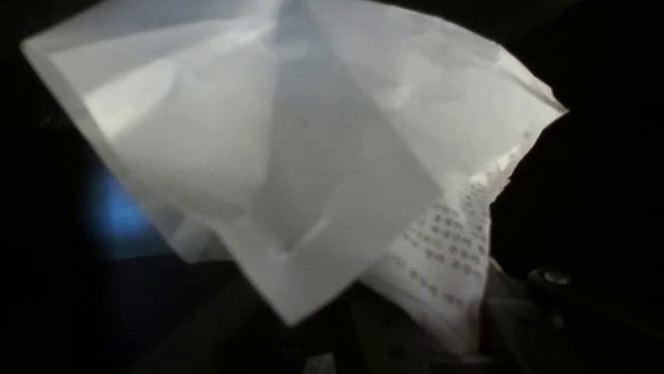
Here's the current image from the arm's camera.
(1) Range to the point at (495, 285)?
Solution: The point at (495, 285) sits 12.1 cm from the camera.
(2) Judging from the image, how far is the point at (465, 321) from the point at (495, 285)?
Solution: The distance from the point at (465, 321) to the point at (495, 285) is 1.5 cm.
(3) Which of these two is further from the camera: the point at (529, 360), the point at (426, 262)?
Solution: Comparing how far the point at (529, 360) and the point at (426, 262) are from the camera, the farther is the point at (426, 262).
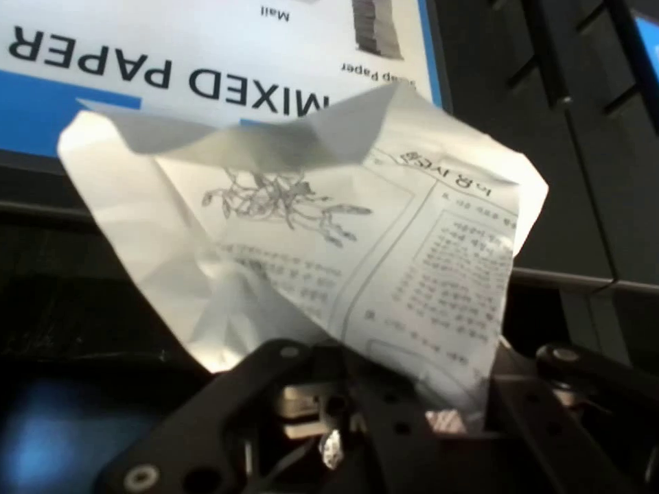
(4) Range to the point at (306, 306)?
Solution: The point at (306, 306) sits 12.1 cm from the camera.
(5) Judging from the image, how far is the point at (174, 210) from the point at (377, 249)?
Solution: The distance from the point at (174, 210) to the point at (377, 249) is 5.7 cm.
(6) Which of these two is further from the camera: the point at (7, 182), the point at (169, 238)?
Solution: Comparing how far the point at (7, 182) and the point at (169, 238) are from the camera, the farther is the point at (7, 182).
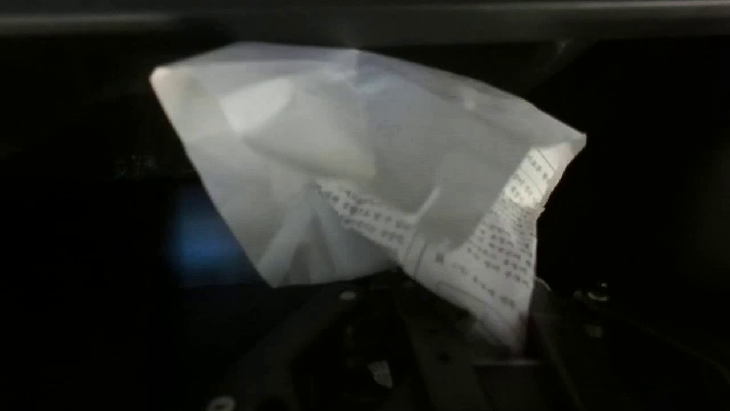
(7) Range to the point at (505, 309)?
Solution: The point at (505, 309) sits 10.9 cm from the camera.
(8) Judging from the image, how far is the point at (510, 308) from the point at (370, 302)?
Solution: The distance from the point at (510, 308) to the point at (370, 302) is 3.7 cm.
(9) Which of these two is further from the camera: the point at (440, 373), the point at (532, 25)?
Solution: Comparing how far the point at (440, 373) and the point at (532, 25) are from the camera, the farther is the point at (532, 25).
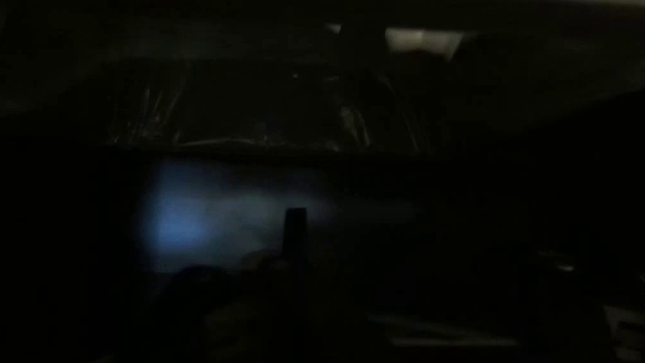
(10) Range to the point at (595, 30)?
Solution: The point at (595, 30) sits 11.1 cm from the camera.
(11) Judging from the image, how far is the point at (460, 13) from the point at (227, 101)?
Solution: The distance from the point at (460, 13) to the point at (227, 101) is 40.4 cm.
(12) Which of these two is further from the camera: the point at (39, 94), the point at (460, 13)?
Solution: Comparing how far the point at (39, 94) and the point at (460, 13) are from the camera, the farther is the point at (39, 94).
